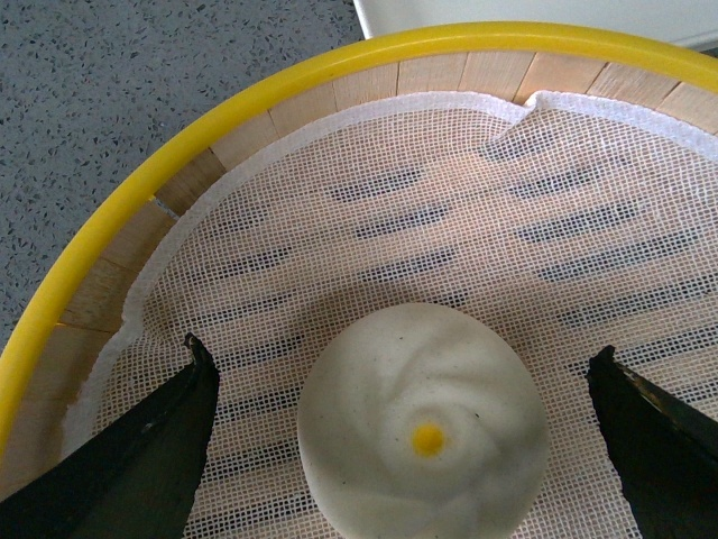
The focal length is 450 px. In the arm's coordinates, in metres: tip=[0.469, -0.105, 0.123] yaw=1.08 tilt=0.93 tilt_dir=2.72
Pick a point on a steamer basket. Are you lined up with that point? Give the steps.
Steamer basket: pixel (507, 61)
Going straight down, the gripper lands at: (397, 370)
Gap right in the image ≈ 0.030 m
Gap up in the image ≈ 0.074 m
Image right, in the arm's axes = (cos(yaw), sin(yaw)) = (cos(1.08), sin(1.08)) = (0.471, 0.882)
Image up, in the arm's axes = (-sin(yaw), cos(yaw)) = (-0.882, 0.471)
Move = gap right × image right + gap up × image up = 0.030 × (0.471, 0.882) + 0.074 × (-0.882, 0.471) = (-0.051, 0.061) m
New position = tip + move = (0.469, -0.105) + (-0.051, 0.061) = (0.418, -0.044) m
Length of the move = √((-0.051)² + 0.061²) = 0.080 m
Lined up (within 0.02 m)? 0.080 ≥ 0.02, so no
